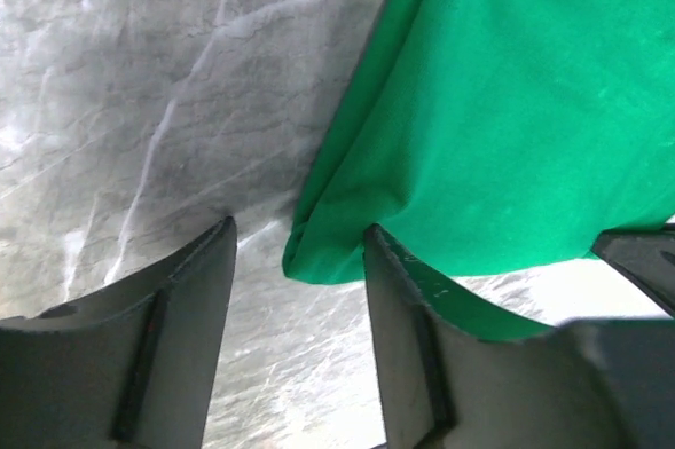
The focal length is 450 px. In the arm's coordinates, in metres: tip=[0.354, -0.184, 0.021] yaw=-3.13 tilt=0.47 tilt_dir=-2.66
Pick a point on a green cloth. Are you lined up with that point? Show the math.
Green cloth: at (507, 127)
Spot straight below the gripper: (288, 212)
Error right in the image ≈ 0.078 m
Error up in the image ≈ 0.023 m
Image right, in the arm's axes = (cos(yaw), sin(yaw)) = (cos(-3.13), sin(-3.13)) = (-1.000, -0.012)
Image up, in the arm's axes = (-sin(yaw), cos(yaw)) = (0.012, -1.000)
Move = error right × image right + error up × image up = 0.078 × (-1.000, -0.012) + 0.023 × (0.012, -1.000) = (-0.078, -0.024) m
New position = tip + move = (0.354, -0.184) + (-0.078, -0.024) = (0.276, -0.208) m
Distance to move = √((-0.078)² + (-0.024)²) = 0.082 m
Lined up (within 0.02 m)? 0.082 ≥ 0.02, so no
